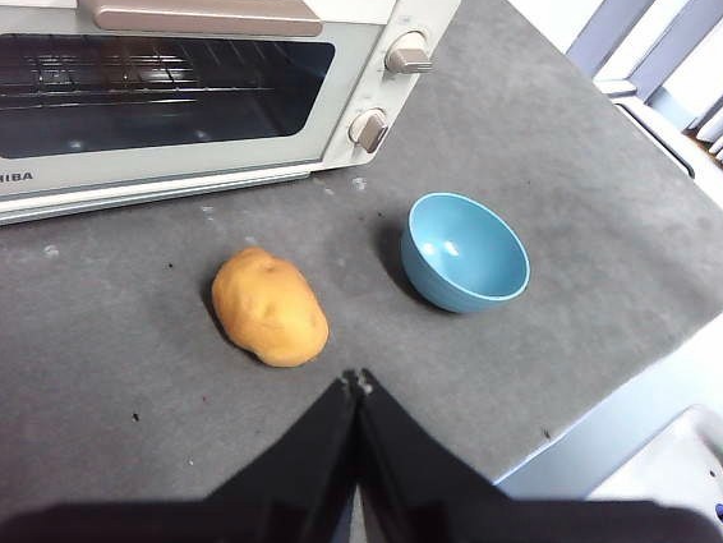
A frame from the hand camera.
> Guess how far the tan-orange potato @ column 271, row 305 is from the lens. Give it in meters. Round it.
0.39 meters
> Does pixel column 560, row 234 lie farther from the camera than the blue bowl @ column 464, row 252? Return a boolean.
true
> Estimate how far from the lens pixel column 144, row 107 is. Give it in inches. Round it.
15 inches
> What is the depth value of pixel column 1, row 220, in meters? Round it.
0.39 meters
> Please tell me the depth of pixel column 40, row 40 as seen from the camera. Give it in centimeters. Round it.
30 centimeters
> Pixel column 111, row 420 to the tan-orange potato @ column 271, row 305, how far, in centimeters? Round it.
12 centimeters
